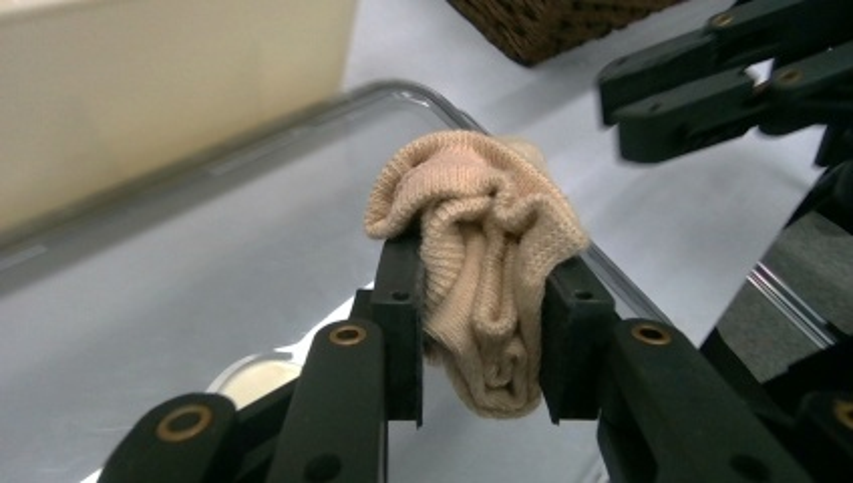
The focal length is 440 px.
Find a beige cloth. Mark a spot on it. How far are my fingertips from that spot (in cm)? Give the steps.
Where the fingertips would meet: pixel (464, 270), depth ≈ 11.4 cm
Beige cloth: pixel (463, 182), depth ≈ 8.2 cm
Ahead = object depth − fingertip depth = 8.2 − 11.4 = -3.2 cm
Right of the fingertips ≈ -0.3 cm
Down from the fingertips ≈ -1.9 cm
Distance = √(ahead² + right² + down²) = √((-3.2)² + (-0.3)² + (-1.9)²) = 3.7 cm
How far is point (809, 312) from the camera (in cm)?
111.0
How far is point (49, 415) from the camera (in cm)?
12.5
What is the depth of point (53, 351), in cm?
13.3
